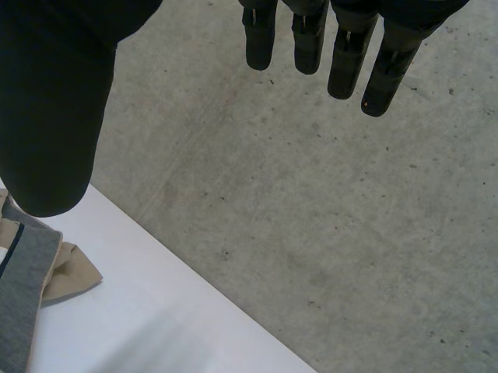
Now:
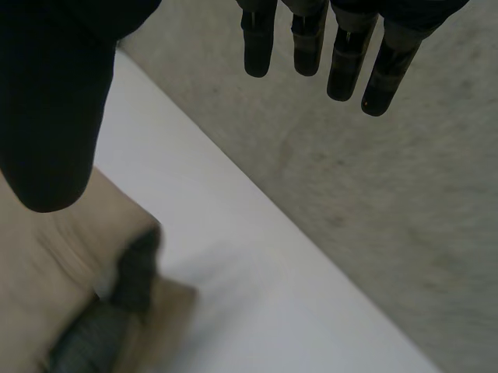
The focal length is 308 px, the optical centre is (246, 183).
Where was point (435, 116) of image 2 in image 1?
[295, 153]
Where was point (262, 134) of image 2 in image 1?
[145, 175]
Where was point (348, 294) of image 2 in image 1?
[242, 325]
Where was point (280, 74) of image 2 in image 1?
[159, 118]
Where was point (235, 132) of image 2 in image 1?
[117, 175]
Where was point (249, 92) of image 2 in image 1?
[129, 134]
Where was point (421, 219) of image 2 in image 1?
[296, 243]
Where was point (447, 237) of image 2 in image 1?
[318, 256]
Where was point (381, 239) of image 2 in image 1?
[266, 267]
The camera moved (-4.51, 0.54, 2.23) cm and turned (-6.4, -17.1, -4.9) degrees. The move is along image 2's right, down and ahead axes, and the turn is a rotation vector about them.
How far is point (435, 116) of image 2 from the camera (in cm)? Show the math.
Match in image 1: (295, 153)
Lens distortion: small
Without the rotation = (295, 153) rotated by (6.4, 17.1, 4.9) degrees = (403, 122)
Parallax in x = 403 − 435 = -32 px
Pixels from centre = 403 − 246 = 157 px
Depth = (focal length × move right − pixels from centre × move ahead) ÷ parallax = (308 × (-4.51) − 157 × 2.23) ÷ (-32) = (-1389.08 − 350.11) ÷ (-32) = -1739.19 ÷ (-32) = 54.3 cm
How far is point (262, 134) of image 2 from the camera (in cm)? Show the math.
Match in image 1: (145, 175)
Lens distortion: small
Without the rotation = (145, 175) rotated by (6.4, 17.1, 4.9) degrees = (242, 137)
Parallax in x = 242 − 262 = -20 px
Pixels from centre = 242 − 246 = -4 px
Depth = (focal length × move right − pixels from centre × move ahead) ÷ parallax = (308 × (-4.51) − (-4) × 2.23) ÷ (-20) = (-1389.08 − (-8.92)) ÷ (-20) = -1380.16 ÷ (-20) = 69.0 cm
